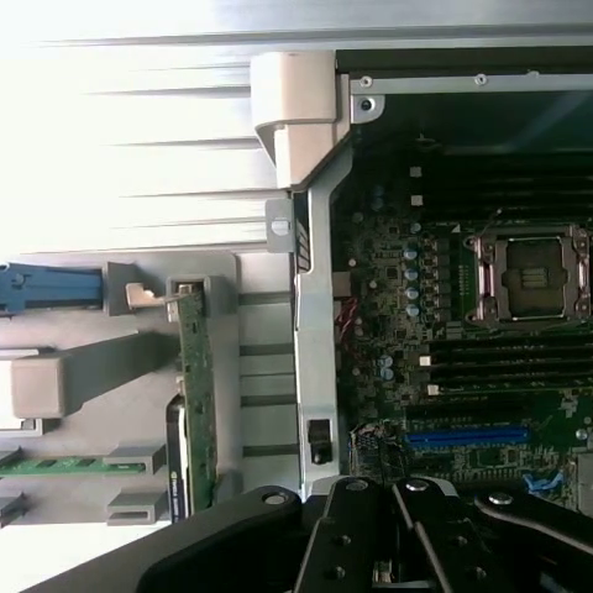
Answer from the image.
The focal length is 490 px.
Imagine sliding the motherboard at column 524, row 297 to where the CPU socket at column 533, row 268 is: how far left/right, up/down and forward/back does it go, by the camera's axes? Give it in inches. right: 0.3 in, up: 0.8 in, forward: 0.0 in
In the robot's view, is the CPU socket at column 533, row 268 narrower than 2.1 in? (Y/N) N
